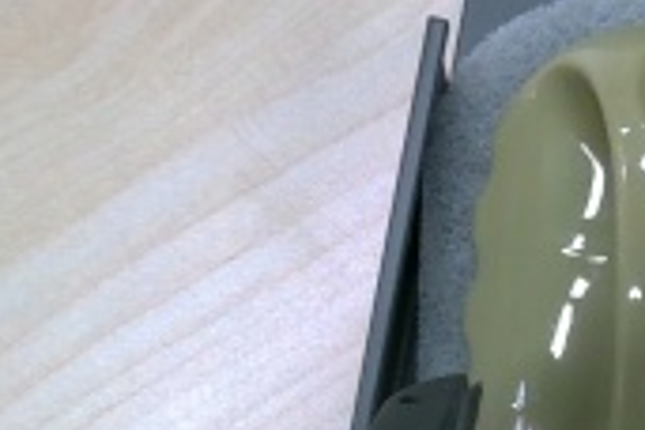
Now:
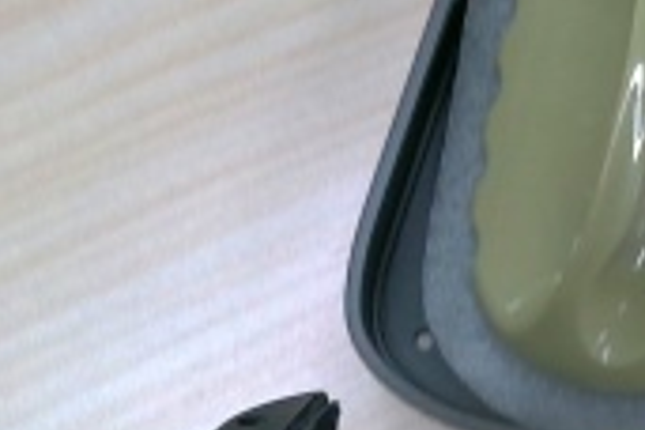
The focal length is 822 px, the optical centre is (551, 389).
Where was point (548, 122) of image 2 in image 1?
[534, 420]
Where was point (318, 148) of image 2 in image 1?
[283, 407]
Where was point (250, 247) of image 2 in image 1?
out of view
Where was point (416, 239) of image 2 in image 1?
out of view
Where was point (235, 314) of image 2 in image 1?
out of view
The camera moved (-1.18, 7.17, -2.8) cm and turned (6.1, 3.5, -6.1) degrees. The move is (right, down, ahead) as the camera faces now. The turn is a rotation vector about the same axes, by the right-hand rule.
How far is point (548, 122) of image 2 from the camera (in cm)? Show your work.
Match in image 1: (534, 420)
Lens distortion: small
Corrected for the turn = (534, 420) rotated by (-6.1, -3.5, 6.1) degrees = (475, 504)
Disparity in y = 504 - 122 = 382 px
Pixels from centre = 504 - 389 = 115 px
Depth = (focal length * move down - pixels from centre * move ahead) / disparity = (822 * 7.17 - 115 * (-2.8)) / 382 = (5893.74 - (-322)) / 382 = 6215.74 / 382 = 16.3 cm
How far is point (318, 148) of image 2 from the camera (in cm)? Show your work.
Match in image 1: (283, 407)
Lens distortion: small
Corrected for the turn = (283, 407) rotated by (-6.1, -3.5, 6.1) degrees = (219, 464)
Disparity in y = 464 - 148 = 316 px
Pixels from centre = 464 - 389 = 75 px
Depth = (focal length * move down - pixels from centre * move ahead) / disparity = (822 * 7.17 - 75 * (-2.8)) / 316 = (5893.74 - (-210)) / 316 = 6103.74 / 316 = 19.3 cm
